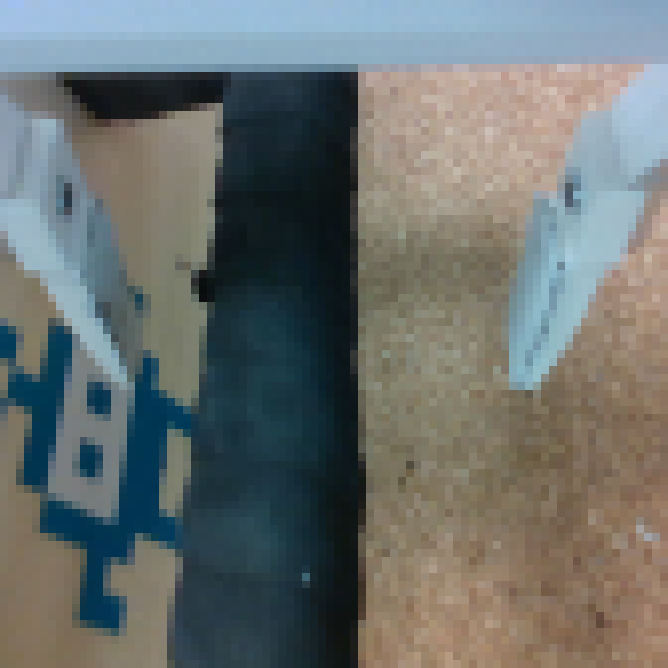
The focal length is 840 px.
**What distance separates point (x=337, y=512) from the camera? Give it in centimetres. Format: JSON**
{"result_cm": 13.8}

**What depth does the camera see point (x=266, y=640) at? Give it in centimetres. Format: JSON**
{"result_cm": 12.8}

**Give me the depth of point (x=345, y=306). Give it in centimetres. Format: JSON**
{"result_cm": 16.0}

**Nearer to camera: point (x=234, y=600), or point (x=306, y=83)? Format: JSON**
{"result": "point (x=234, y=600)"}

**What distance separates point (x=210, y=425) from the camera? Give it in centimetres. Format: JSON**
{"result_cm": 14.9}

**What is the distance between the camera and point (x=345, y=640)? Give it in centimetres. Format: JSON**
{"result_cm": 13.3}

